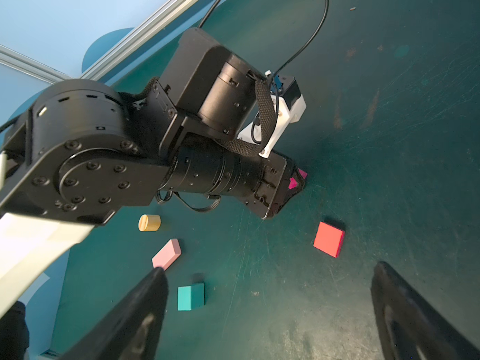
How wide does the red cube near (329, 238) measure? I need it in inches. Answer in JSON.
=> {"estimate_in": 1.2}
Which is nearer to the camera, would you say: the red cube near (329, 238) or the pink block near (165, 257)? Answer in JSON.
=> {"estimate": "red cube"}
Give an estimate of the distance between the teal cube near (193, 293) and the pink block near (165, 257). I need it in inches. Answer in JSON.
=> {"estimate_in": 3.9}
